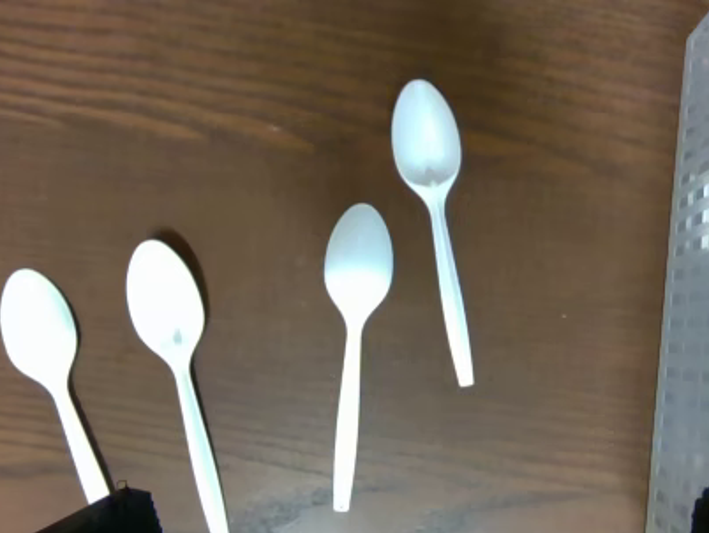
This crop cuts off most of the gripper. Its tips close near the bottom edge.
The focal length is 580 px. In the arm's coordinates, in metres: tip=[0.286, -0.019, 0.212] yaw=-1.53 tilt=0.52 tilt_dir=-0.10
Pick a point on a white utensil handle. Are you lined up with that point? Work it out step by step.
White utensil handle: pixel (208, 486)
Spot straight below the gripper: (384, 404)
Gap right in the picture ~ -0.094 m
Gap up in the picture ~ -0.044 m
Picture right, in the arm's axes = (cos(yaw), sin(yaw)) = (cos(-1.53), sin(-1.53)) = (0.041, -0.999)
Picture up, in the arm's axes = (-sin(yaw), cos(yaw)) = (0.999, 0.041)
Move = gap right * picture right + gap up * picture up = -0.094 * (0.041, -0.999) + (-0.044) * (0.999, 0.041) = (-0.048, 0.092) m
Goal = tip + move = (0.286, -0.019) + (-0.048, 0.092) = (0.238, 0.073) m
Distance to move = sqrt((-0.048)**2 + 0.092**2) = 0.104 m
Lined up (within 0.02 m)? 0.104 >= 0.02, so no
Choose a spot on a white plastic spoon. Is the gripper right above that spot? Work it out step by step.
White plastic spoon: pixel (164, 300)
Spot straight below the gripper: (384, 404)
Gap right in the picture ~ -0.118 m
Gap up in the picture ~ 0.055 m
Picture right, in the arm's axes = (cos(yaw), sin(yaw)) = (cos(-1.53), sin(-1.53)) = (0.041, -0.999)
Picture up, in the arm's axes = (-sin(yaw), cos(yaw)) = (0.999, 0.041)
Move = gap right * picture right + gap up * picture up = -0.118 * (0.041, -0.999) + 0.055 * (0.999, 0.041) = (0.050, 0.120) m
Goal = tip + move = (0.286, -0.019) + (0.050, 0.120) = (0.336, 0.101) m
Distance to move = sqrt(0.050**2 + 0.120**2) = 0.130 m
Lined up (within 0.02 m)? 0.130 >= 0.02, so no
